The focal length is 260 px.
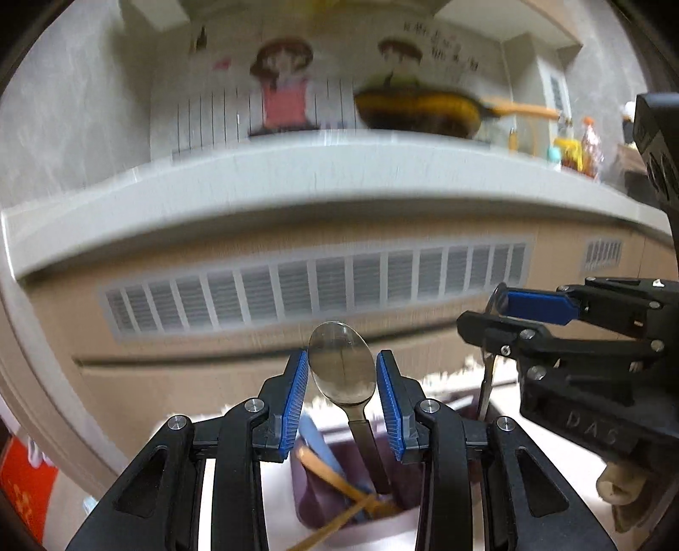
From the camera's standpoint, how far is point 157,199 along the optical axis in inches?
7.06

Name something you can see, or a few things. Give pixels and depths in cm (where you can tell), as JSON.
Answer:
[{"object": "dark purple holder", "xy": [314, 500], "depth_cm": 14.9}, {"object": "pale grey counter ledge", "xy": [297, 178], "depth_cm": 20.0}, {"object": "white tabletop", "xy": [574, 463]}, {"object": "long vent grille", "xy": [318, 293], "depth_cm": 26.9}, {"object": "cartoon wall drawing", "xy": [284, 85], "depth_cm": 60.7}, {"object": "yellow frying pan", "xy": [420, 110], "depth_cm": 38.7}]

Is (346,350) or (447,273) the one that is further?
(447,273)

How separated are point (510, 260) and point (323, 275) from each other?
9.97 inches

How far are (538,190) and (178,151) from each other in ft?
2.952

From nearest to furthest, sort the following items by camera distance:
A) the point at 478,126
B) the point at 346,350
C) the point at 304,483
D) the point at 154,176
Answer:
the point at 346,350, the point at 304,483, the point at 154,176, the point at 478,126

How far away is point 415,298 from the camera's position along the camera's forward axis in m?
0.294

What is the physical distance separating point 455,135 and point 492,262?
0.314 meters

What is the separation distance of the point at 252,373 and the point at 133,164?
70.2 centimetres

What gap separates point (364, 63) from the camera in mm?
610

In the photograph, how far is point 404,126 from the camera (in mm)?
430

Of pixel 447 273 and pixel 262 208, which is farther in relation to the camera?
pixel 447 273

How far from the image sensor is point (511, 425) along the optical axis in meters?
0.059

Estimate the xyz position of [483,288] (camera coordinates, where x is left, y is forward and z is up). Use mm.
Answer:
(-188, 309, -2)

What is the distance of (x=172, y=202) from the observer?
0.184 m

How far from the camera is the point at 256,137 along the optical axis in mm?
660

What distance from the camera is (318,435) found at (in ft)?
0.585

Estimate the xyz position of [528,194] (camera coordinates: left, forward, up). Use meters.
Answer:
(-0.228, 0.243, 0.113)
